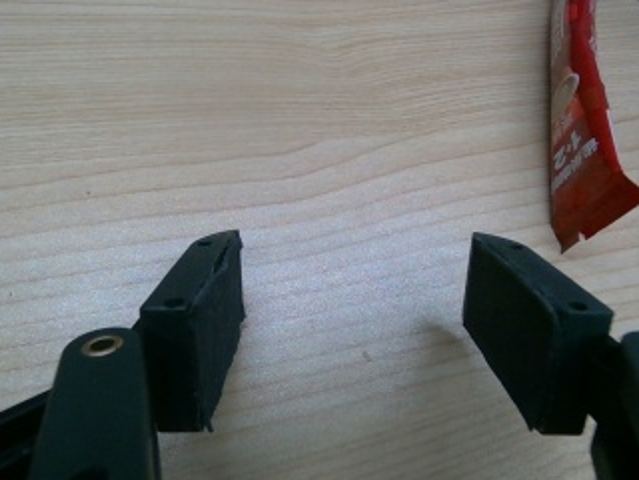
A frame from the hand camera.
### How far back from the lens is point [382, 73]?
Approximately 16.5 cm.

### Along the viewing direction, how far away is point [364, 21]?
Maybe 18.1 cm.

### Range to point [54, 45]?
The camera is 15.4 cm from point [54, 45].

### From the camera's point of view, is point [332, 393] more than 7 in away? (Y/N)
N

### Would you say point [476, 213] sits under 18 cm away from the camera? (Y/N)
Y

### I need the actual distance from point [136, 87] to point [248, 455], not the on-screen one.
~12.2 cm

